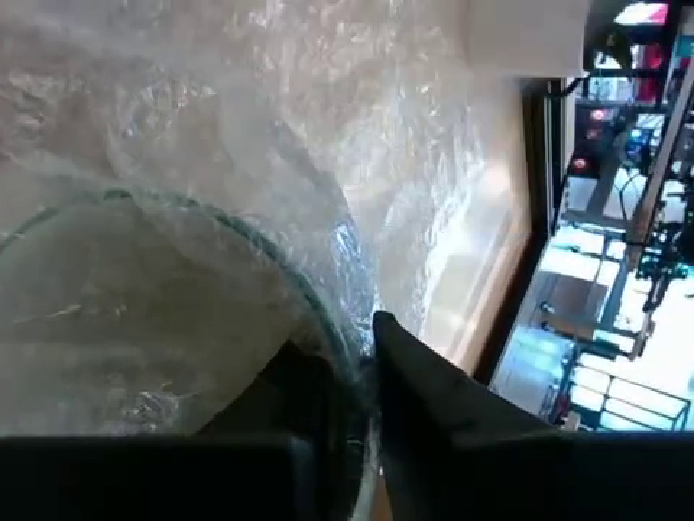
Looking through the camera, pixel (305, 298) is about 9 cm away.
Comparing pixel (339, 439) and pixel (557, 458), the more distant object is pixel (339, 439).
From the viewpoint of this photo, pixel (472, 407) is 7 cm away.
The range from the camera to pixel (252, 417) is 6 cm.
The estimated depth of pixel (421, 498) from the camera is 6 cm.
